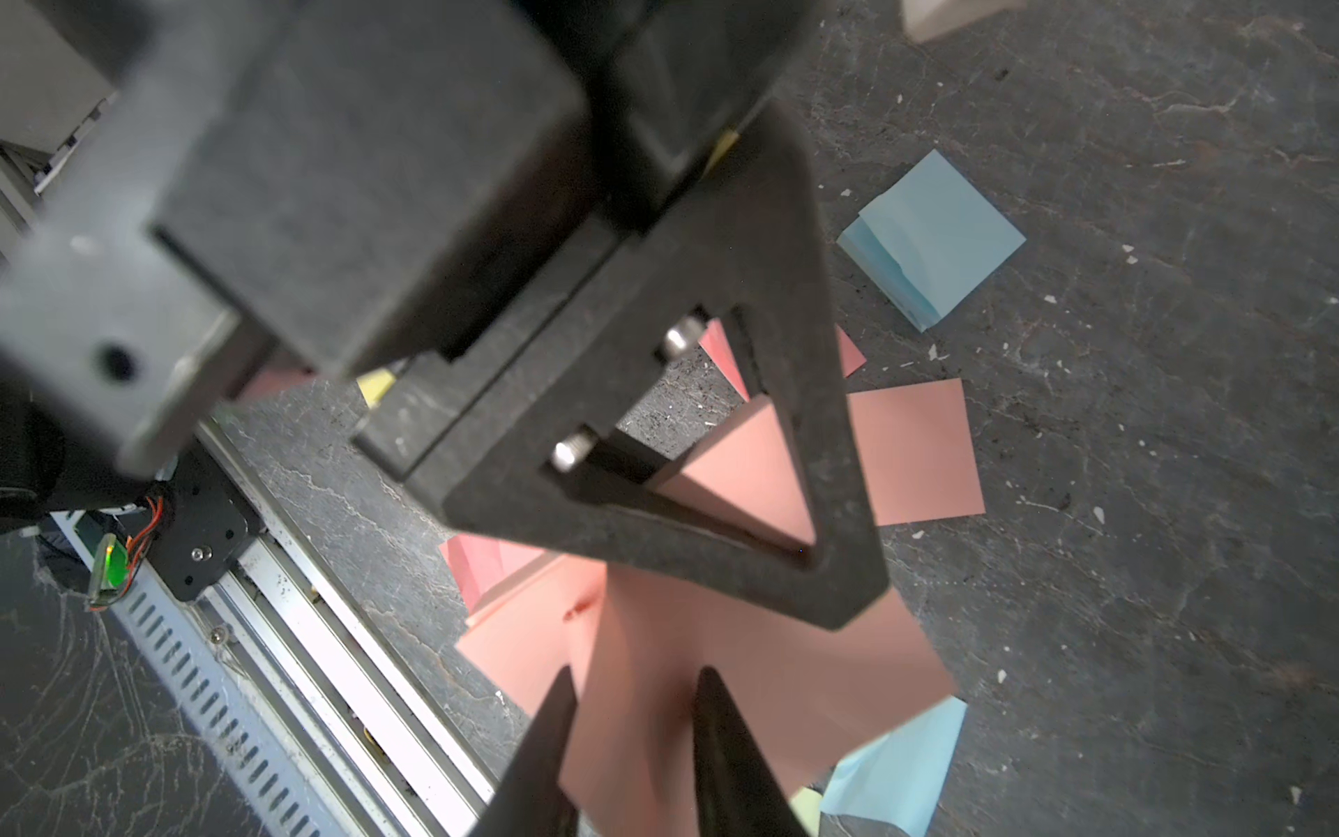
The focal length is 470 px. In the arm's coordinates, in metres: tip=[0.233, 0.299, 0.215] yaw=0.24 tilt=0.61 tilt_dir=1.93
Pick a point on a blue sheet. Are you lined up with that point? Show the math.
Blue sheet: at (886, 786)
Going straight down, the gripper lands at: (647, 687)
Gap right in the picture ≈ 0.121 m
Gap up in the picture ≈ -0.118 m
Picture right, in the arm's axes = (cos(yaw), sin(yaw)) = (cos(0.24), sin(0.24)) = (0.971, 0.238)
Picture up, in the arm's axes = (-sin(yaw), cos(yaw)) = (-0.238, 0.971)
Move = gap right × picture right + gap up × picture up = 0.121 × (0.971, 0.238) + (-0.118) × (-0.238, 0.971) = (0.146, -0.086) m
Target = tip + move = (0.233, 0.299) + (0.146, -0.086) = (0.379, 0.213) m
Distance to move = √(0.146² + (-0.086)²) = 0.169 m
Lined up (within 0.02 m)? 0.169 ≥ 0.02, so no
